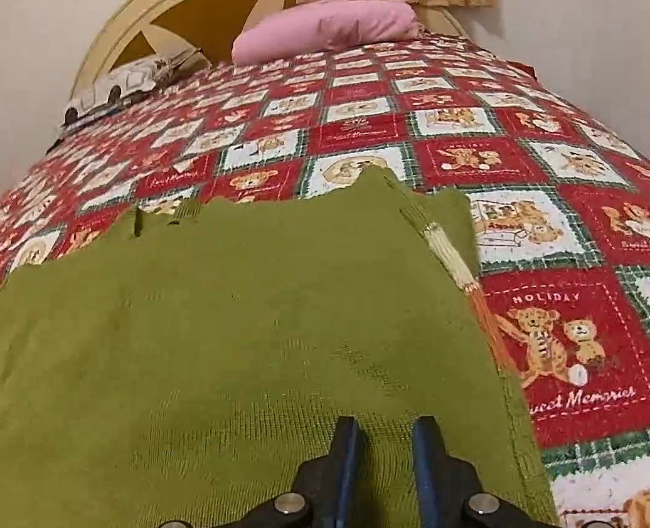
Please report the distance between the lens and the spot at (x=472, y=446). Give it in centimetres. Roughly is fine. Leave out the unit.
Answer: 10
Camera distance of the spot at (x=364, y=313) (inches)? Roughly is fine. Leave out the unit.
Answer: 6
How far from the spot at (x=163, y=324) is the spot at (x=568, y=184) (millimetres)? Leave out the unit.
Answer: 277
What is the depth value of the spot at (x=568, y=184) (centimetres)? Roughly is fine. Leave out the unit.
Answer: 24
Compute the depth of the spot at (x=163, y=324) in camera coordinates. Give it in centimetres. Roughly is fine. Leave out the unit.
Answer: 18
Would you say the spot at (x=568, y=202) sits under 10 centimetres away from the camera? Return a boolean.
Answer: False
